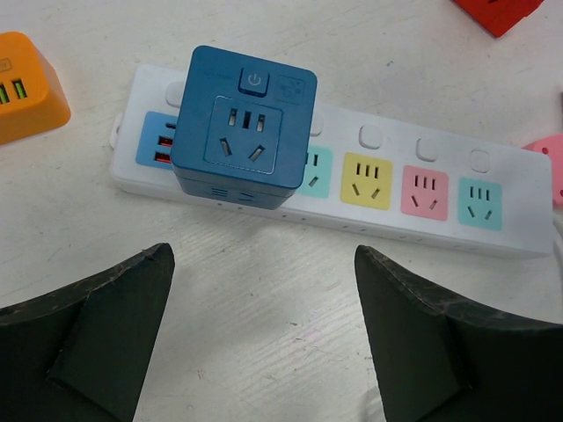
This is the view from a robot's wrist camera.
Operator: In image pixel coordinates, with x growing rightward, does the pink plug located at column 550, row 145 have a smaller x value than the blue cube located at column 241, row 136?
Robot: No.
Operator: Would nudging the white power strip a little to the right in the camera's view make the gap between the white power strip and the gripper larger or smaller?
Robot: Larger.
Operator: Would turning the camera to the right make the pink plug drift toward the edge of the frame?
Robot: No.
Operator: Held up as a printed transparency and seen from its printed side, which side of the white power strip would the blue cube located at column 241, row 136 be on, left or right?
Robot: Left.
Operator: Suppose a radar at the camera lens pinged once. Would the echo off the blue cube located at column 241, row 136 arrive before the echo off the white power strip?
Robot: Yes.
Operator: Suppose both were swapped for identical balls at the same spots. Which ball would appear tinier, the pink plug or the blue cube located at column 241, row 136?
Robot: The pink plug.
